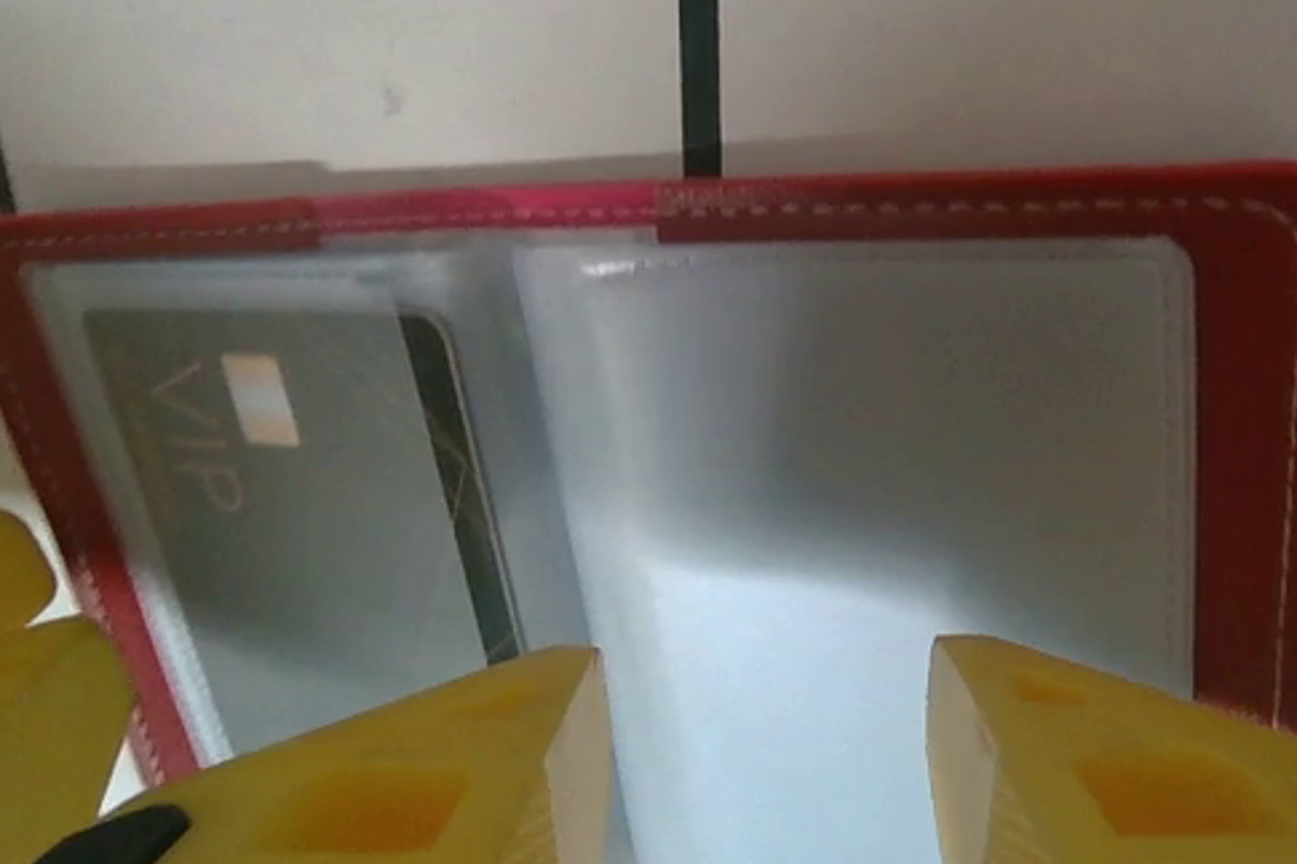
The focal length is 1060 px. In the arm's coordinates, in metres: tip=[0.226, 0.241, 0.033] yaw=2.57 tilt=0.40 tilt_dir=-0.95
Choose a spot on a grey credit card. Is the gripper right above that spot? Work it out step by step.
Grey credit card: at (300, 450)
Where the gripper would land: (826, 590)
Offset right in the picture ≈ -0.062 m
Offset up in the picture ≈ 0.009 m
Picture right, in the arm's axes = (cos(yaw), sin(yaw)) = (cos(2.57), sin(2.57)) = (-0.841, 0.541)
Picture up, in the arm's axes = (-sin(yaw), cos(yaw)) = (-0.541, -0.841)
Move = offset right × picture right + offset up × picture up = -0.062 × (-0.841, 0.541) + 0.009 × (-0.541, -0.841) = (0.047, -0.041) m
New position = tip + move = (0.226, 0.241) + (0.047, -0.041) = (0.273, 0.200) m
Distance to move = √(0.047² + (-0.041)²) = 0.062 m
Lined up (within 0.02 m)? 0.062 ≥ 0.02, so no
